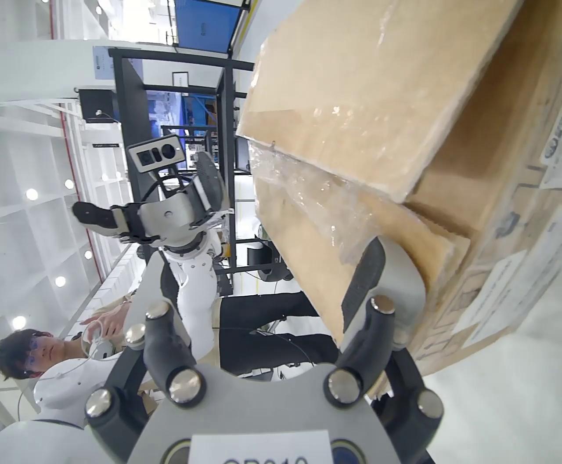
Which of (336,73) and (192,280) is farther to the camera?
(192,280)

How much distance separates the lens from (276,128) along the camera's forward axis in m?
0.187

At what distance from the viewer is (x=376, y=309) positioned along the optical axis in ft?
0.232

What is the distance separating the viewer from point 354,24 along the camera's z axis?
117 millimetres

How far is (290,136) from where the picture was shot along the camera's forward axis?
163 mm

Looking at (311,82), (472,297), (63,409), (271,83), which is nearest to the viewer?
(472,297)

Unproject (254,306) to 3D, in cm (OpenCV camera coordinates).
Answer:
(-9.5, 34.5, 97.0)

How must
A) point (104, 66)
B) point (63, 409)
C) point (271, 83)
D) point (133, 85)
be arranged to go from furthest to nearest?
point (104, 66)
point (133, 85)
point (63, 409)
point (271, 83)

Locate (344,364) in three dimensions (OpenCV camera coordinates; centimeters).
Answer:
(2.0, 3.9, 6.2)

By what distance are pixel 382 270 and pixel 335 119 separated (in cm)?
8.9

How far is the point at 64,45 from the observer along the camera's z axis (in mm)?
2687

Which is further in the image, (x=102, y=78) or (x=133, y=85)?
(x=102, y=78)

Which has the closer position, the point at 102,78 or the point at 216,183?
the point at 216,183

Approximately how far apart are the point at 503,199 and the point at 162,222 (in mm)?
267

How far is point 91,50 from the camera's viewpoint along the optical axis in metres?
2.813

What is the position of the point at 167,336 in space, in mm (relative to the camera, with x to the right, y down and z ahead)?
(-35, 34, 68)

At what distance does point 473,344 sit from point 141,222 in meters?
0.312

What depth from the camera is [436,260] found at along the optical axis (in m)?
0.090

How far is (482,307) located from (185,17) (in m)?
3.669

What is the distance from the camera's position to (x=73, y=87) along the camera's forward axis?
2961mm

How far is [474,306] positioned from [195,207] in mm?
249

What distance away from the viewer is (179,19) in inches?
94.07

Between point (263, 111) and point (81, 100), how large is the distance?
450.4 cm
